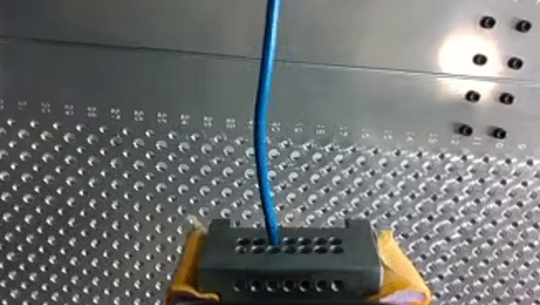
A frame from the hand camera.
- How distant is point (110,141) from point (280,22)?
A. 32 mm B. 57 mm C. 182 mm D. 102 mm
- C
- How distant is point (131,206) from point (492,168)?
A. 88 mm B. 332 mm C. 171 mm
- B
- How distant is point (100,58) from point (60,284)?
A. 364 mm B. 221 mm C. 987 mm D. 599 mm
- B
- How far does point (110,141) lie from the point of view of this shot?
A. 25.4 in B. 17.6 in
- B
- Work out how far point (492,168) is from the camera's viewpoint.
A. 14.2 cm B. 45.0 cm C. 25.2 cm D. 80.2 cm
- B
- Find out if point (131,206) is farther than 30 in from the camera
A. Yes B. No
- B
